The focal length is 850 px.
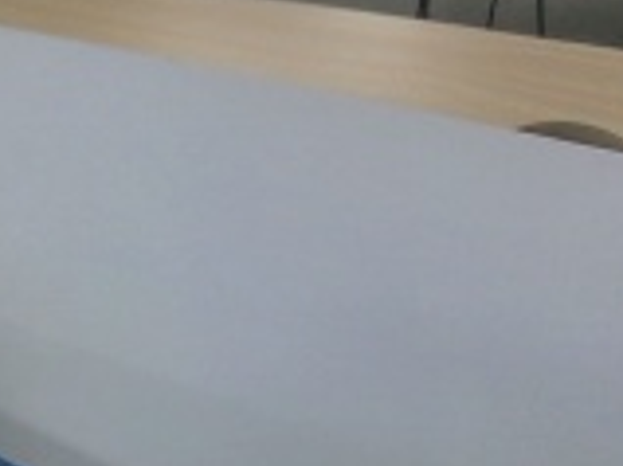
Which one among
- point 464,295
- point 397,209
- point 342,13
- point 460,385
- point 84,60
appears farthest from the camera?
point 342,13

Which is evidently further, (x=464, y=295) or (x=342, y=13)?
(x=342, y=13)

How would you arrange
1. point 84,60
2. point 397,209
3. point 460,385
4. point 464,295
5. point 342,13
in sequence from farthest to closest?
1. point 342,13
2. point 84,60
3. point 397,209
4. point 464,295
5. point 460,385

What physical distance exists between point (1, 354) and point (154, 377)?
4.6 centimetres

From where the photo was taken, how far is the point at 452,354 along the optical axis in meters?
0.21

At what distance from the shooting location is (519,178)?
0.27m

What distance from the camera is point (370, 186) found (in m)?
0.27

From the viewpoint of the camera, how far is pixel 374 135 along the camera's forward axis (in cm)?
29.4

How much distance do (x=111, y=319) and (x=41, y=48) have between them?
18.1 centimetres

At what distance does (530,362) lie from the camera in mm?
209

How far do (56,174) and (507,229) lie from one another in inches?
5.98

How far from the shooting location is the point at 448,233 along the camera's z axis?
0.25 meters

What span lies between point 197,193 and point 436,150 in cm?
7.9

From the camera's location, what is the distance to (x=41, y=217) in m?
0.27

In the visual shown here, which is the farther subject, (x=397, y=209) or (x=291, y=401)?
(x=397, y=209)

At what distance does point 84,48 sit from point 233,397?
211mm

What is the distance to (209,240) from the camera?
10.15 inches

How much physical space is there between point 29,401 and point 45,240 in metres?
0.07

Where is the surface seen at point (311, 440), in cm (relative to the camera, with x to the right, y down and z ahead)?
(0.0, 4.9, 19.6)

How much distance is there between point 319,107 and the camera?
310 millimetres

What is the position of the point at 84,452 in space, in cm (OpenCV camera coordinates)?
(-5.5, 5.3, 19.8)

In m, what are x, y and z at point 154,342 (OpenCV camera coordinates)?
(-0.042, 0.030, 0.225)
